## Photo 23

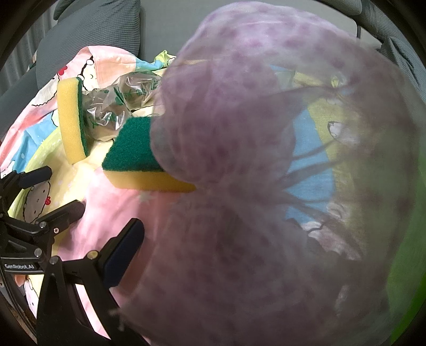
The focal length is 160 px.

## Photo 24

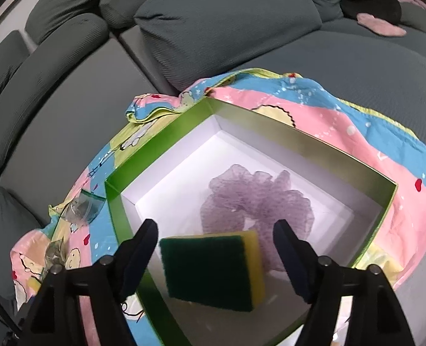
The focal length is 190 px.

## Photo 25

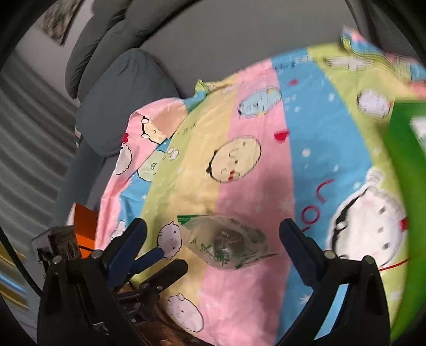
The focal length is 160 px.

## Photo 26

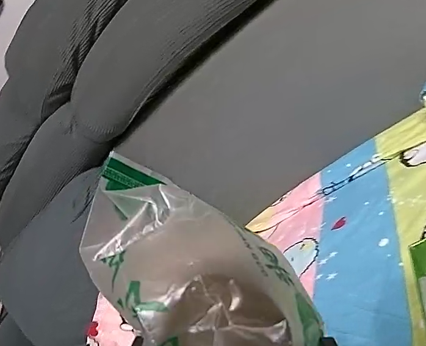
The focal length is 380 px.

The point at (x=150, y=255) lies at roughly 10.3 cm from the camera.
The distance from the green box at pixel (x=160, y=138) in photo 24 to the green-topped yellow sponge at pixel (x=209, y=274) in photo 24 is 20.1 cm.
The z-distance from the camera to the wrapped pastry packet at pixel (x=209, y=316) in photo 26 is 8.9 cm.
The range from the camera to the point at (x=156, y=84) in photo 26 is 72.9 cm.
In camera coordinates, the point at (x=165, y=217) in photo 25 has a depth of 31.2 cm.
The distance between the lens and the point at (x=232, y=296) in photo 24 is 11.7 cm.
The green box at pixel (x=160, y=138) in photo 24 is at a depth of 26.7 cm.
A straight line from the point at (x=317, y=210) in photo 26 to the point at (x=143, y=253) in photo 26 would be 51.2 cm long.
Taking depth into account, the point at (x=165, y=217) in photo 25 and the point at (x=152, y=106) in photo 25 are 33.7 cm apart.
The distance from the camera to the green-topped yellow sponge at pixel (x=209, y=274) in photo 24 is 13.0 cm.
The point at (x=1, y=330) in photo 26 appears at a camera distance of 114.5 cm.
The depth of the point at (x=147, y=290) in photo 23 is 7.5 cm.
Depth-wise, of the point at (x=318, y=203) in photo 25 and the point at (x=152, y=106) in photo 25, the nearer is the point at (x=318, y=203) in photo 25.
